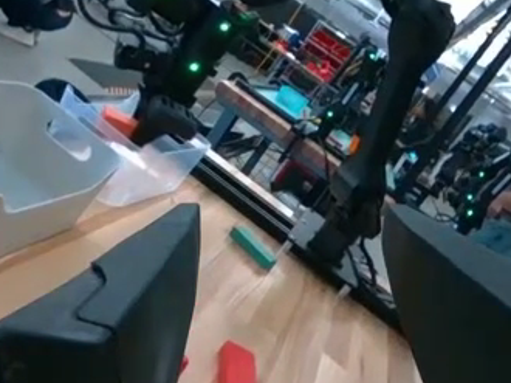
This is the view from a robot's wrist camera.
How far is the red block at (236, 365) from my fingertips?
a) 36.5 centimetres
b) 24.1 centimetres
a

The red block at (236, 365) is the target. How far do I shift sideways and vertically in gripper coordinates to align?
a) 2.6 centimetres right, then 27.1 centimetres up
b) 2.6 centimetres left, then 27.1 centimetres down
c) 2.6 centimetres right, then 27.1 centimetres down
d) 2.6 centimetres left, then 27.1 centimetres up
b

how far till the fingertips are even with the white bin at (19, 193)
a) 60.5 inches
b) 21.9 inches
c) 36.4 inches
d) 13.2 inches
d

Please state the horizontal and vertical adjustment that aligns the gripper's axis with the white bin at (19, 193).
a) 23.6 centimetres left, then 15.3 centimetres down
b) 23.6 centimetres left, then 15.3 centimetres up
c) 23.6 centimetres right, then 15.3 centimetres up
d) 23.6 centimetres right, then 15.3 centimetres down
a

